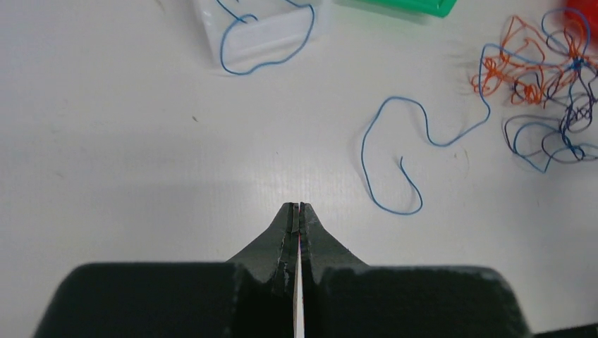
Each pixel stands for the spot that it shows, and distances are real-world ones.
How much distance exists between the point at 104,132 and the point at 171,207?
0.305 feet

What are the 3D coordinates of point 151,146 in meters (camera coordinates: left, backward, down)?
(0.146, -0.292, -0.024)

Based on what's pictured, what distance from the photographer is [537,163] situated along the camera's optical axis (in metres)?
0.398

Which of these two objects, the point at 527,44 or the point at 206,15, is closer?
the point at 206,15

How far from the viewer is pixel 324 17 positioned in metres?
0.307

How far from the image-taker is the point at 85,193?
279mm

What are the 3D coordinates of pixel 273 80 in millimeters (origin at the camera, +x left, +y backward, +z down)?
(31, -320, -96)

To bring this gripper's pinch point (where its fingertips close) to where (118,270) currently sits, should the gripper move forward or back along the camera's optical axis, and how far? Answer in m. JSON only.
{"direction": "back", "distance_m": 0.115}

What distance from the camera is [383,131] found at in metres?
0.348

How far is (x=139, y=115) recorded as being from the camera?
0.290m

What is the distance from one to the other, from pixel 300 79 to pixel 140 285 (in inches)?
12.39

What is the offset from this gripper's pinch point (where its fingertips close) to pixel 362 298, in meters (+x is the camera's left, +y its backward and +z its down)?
(-0.008, 0.117, -0.005)

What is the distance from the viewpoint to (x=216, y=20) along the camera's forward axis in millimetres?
307

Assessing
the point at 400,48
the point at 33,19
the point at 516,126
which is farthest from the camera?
the point at 516,126

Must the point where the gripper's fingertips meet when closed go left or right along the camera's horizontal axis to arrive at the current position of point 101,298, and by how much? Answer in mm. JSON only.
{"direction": "left", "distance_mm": 20}

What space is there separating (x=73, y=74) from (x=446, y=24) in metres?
0.408

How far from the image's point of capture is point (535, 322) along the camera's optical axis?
39.3 centimetres

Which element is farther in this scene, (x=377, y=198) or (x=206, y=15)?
(x=377, y=198)

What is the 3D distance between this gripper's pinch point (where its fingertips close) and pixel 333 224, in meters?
0.190

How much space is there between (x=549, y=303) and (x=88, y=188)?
0.560m

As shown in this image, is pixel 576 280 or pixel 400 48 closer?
pixel 400 48

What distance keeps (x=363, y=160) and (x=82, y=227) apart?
0.934 feet

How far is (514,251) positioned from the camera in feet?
1.270

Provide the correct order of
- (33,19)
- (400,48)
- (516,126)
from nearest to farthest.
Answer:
1. (33,19)
2. (400,48)
3. (516,126)

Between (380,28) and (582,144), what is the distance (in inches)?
12.99

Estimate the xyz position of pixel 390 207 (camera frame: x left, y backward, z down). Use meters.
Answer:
(-0.099, -0.348, 0.040)

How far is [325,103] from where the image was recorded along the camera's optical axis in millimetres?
333
